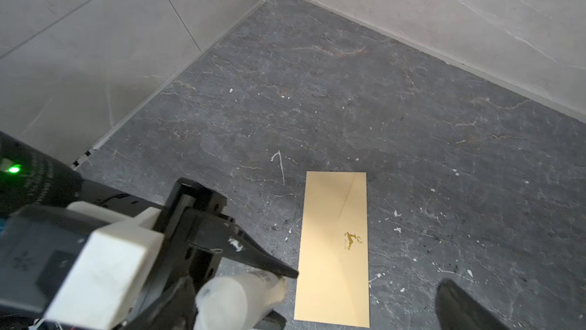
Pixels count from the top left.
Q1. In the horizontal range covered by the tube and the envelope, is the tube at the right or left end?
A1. left

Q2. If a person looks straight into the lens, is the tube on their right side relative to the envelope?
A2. yes

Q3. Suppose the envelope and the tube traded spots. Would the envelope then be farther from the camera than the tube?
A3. no

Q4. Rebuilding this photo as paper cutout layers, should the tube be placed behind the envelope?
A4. no

